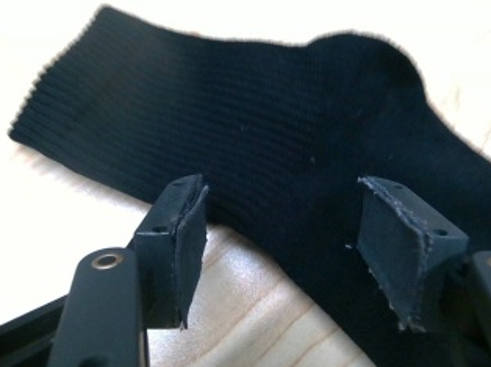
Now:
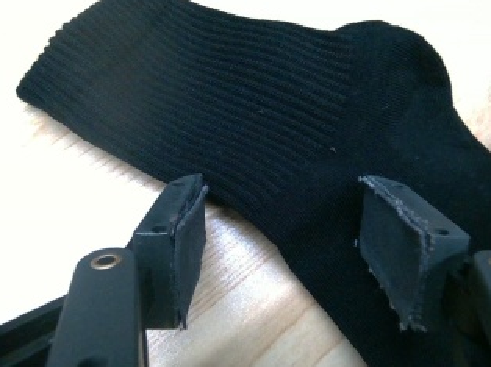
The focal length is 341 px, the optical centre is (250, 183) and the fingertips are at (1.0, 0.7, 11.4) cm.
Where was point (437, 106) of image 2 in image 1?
[410, 106]
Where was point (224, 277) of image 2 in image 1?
[222, 285]
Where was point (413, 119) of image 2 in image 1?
[388, 122]
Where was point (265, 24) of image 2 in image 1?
[237, 44]
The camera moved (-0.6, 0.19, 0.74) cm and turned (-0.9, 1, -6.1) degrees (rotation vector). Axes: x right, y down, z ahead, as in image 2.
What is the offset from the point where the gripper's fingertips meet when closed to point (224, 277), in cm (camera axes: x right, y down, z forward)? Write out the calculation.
Match in image 1: (222, 285)
Lens distortion: small
Without the rotation = (222, 285) rotated by (0.9, -1, 6.1) degrees = (206, 276)
Parallax in x = 206 − 224 = -18 px
Pixels from centre = 206 − 250 = -44 px
Depth = (focal length × move right − pixels from centre × move ahead) / parallax = (341 × (-0.6) − (-44) × 0.74) / (-18) = (-204.6 − (-32.56)) / (-18) = -172.04 / (-18) = 9.6 cm
Right of the camera = (x − centre x) × depth / focal length = (224 − 250) × 9.6 / 341 = -0.7 cm
Down from the camera = (y − centre y) × depth / focal length = (277 − 183) × 9.6 / 341 = 2.6 cm
Offset = (right, down, depth) − fingertips = (-0.7, 2.6, 9.6) − (1.0, 0.7, 11.4) = (-1.7, 1.9, -1.8) cm
Is that point where the fingertips would close? maybe
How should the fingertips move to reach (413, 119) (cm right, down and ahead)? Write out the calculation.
Match in image 1: (388, 122)
Lens distortion: small
Without the rotation = (388, 122) rotated by (0.9, -1, 6.1) degrees = (387, 132)
Parallax in x = 387 − 413 = -26 px
Pixels from centre = 387 − 250 = 137 px
Depth = (focal length × move right − pixels from centre × move ahead) / parallax = (341 × (-0.6) − 137 × 0.74) / (-26) = (-204.6 − 101.38) / (-26) = -305.98 / (-26) = 11.8 cm
Right of the camera = (x − centre x) × depth / focal length = (413 − 250) × 11.8 / 341 = 5.6 cm
Down from the camera = (y − centre y) × depth / focal length = (119 − 183) × 11.8 / 341 = -2.2 cm
Offset = (right, down, depth) − fingertips = (5.6, -2.2, 11.8) − (1.0, 0.7, 11.4) = (4.6, -2.9, 0.4) cm
Is that point where the fingertips would close? no
